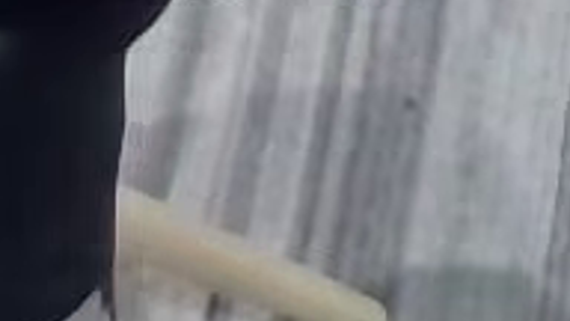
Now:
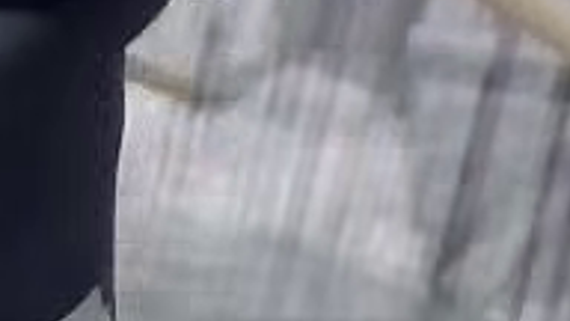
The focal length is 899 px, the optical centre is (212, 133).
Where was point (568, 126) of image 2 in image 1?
out of view
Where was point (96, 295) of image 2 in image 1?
on the gripper
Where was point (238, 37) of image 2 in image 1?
out of view
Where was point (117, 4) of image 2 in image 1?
on the gripper
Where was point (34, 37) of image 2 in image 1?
on the gripper
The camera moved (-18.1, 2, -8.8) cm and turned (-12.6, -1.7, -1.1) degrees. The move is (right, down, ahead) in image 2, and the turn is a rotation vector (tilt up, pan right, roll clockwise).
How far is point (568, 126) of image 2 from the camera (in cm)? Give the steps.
Same point in image 1: out of view, so can't triangulate
Estimated depth ≈ 59.9 cm
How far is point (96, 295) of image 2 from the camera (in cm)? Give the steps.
Same point in image 1: it moves with the camera, so can't triangulate
Estimated depth ≈ 6.9 cm
